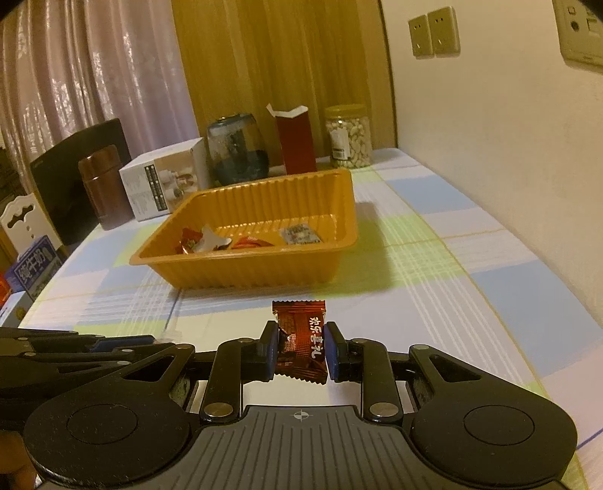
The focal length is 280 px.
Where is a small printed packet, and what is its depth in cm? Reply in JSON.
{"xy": [302, 234], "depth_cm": 35.3}
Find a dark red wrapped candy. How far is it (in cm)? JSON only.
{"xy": [302, 341], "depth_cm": 14.3}
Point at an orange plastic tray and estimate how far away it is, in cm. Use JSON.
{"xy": [264, 271], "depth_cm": 30.3}
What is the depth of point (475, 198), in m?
0.411
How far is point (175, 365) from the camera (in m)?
0.075
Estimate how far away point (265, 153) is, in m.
0.604
